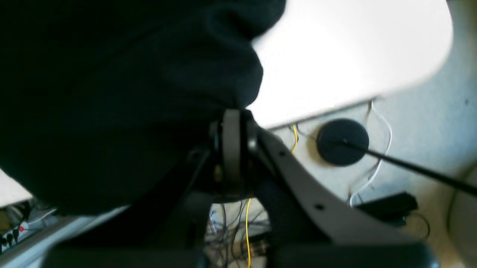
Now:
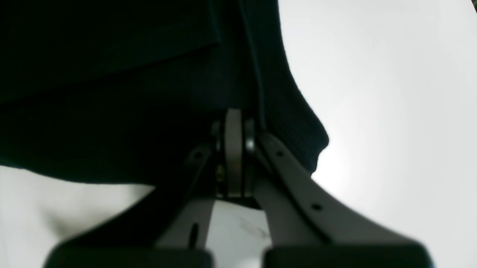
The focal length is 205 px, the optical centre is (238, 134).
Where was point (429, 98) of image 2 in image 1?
out of view
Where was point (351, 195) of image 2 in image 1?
[298, 40]
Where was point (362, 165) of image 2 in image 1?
[304, 11]
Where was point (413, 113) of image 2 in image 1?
out of view
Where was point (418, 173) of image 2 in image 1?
[355, 11]
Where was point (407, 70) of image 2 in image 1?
out of view
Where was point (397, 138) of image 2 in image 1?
out of view
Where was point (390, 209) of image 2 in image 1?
[334, 47]
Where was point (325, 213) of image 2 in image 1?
on the gripper
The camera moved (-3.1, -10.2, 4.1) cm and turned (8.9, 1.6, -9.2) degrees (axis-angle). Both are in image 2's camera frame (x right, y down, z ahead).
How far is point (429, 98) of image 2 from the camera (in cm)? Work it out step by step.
Match in image 1: out of view, so can't triangulate
Depth by eye ≈ 17.2 cm
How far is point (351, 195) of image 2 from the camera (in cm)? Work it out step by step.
Match in image 1: (298, 40)
Lens distortion: small
With the camera's turn undone = (298, 40) rotated by (-8.9, -1.6, 9.2) degrees = (300, 86)
Parallax in y = 86 - 195 = -109 px
Pixels from centre = 86 - 134 = -48 px
Depth = (focal length * move down - pixels from centre * move ahead) / parallax = (205 * (-10.2) - (-48) * 4.1) / (-109) = (-2091 - (-196.8)) / (-109) = -1894.2 / (-109) = 17.4 cm
